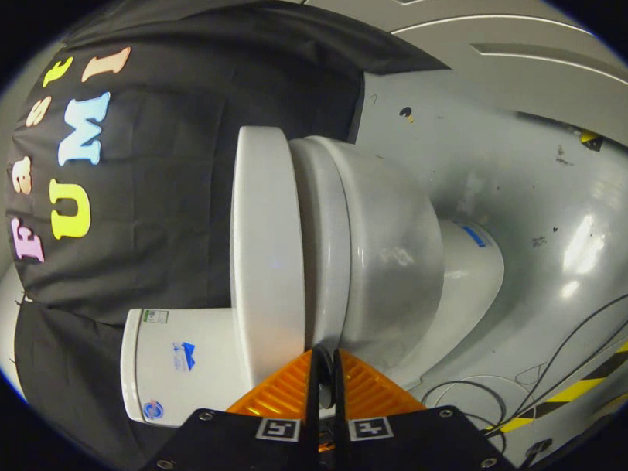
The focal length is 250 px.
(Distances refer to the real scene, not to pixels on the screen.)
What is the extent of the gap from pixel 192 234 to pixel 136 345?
69.8 cm

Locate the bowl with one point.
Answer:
[394,260]

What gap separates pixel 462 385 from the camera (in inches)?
14.77

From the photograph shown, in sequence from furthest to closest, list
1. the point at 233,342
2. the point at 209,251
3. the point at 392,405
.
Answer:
1. the point at 209,251
2. the point at 233,342
3. the point at 392,405

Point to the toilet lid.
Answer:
(264, 251)

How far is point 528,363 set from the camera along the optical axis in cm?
28.1

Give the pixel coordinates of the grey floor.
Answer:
[571,213]

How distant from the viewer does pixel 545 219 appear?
32.5 cm

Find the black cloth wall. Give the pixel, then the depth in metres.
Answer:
(169, 190), 0.935 metres

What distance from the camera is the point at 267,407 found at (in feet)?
0.258

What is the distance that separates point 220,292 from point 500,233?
1.161 meters

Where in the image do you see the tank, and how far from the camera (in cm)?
(178,363), 40.2 cm

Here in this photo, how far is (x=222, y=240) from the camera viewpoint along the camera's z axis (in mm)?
1070

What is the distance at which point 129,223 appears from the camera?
93.6 centimetres

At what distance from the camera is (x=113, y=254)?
94.9cm

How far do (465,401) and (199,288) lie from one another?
116.6cm

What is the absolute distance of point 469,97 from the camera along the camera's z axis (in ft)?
1.511

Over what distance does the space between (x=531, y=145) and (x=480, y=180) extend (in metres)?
0.160

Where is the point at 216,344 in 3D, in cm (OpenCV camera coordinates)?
(-21.6, 26.5, 47.2)

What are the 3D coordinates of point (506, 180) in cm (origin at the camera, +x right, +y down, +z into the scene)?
(39.0, -13.7, 40.1)

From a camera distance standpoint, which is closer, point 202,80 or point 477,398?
point 477,398
